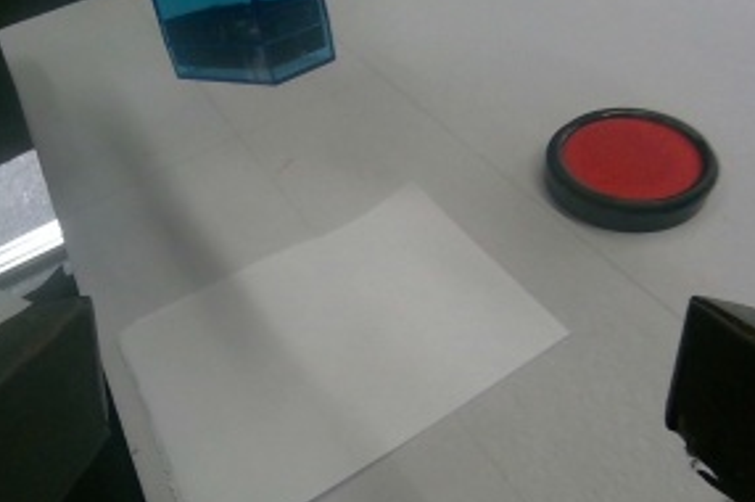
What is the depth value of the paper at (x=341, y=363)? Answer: 22.1 cm.
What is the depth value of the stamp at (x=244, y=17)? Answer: 14.0 cm.
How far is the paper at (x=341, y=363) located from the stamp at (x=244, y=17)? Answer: 12.8 cm.
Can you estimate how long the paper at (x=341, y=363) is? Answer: 15.2 cm.
